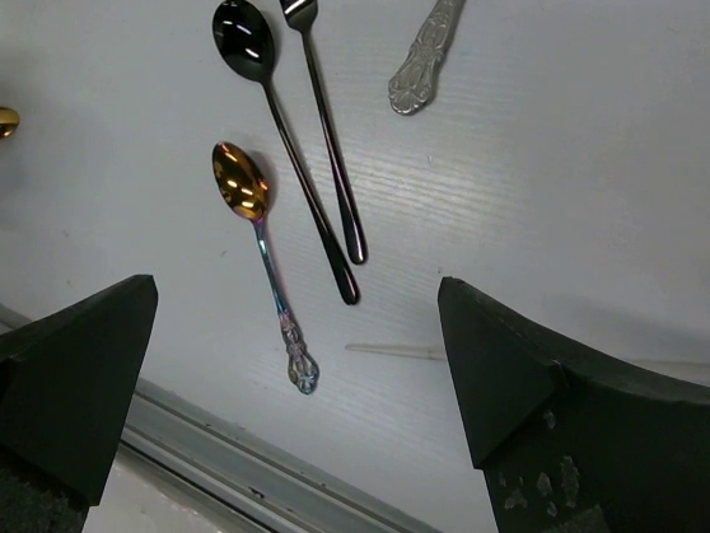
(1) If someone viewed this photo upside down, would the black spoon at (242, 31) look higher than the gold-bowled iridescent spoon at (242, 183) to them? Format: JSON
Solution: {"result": "no"}
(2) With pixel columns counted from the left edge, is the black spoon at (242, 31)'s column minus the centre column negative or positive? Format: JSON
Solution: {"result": "negative"}
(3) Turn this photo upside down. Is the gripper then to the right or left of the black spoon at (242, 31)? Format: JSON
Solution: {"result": "left"}
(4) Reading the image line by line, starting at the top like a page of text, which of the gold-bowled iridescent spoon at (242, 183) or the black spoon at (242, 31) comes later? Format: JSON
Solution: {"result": "the gold-bowled iridescent spoon"}
